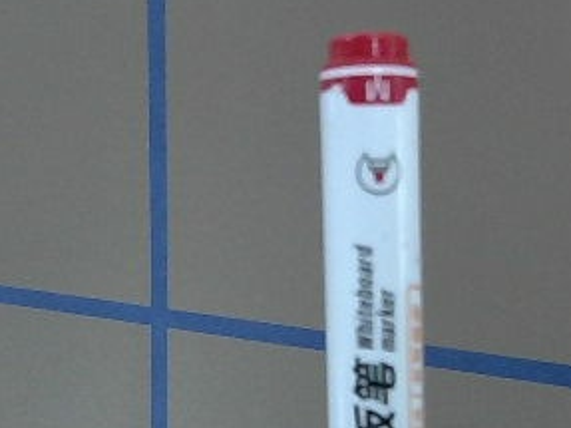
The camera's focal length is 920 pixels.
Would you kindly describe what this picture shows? A white whiteboard marker with a red end is seen against a grey-brown surface crossed by blue lines.
the point at 188,309 or the red marker seen at 369,391 nearer to camera the red marker seen at 369,391
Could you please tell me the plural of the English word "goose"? Geese
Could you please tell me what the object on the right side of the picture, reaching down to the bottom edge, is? A whiteboard marker
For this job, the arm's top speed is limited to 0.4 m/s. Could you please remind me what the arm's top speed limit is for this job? 0.4 m/s
distance camera the point at 48,355
(in inches) 20.1 inches
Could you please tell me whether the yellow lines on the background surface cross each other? They do cross, but they're blue.
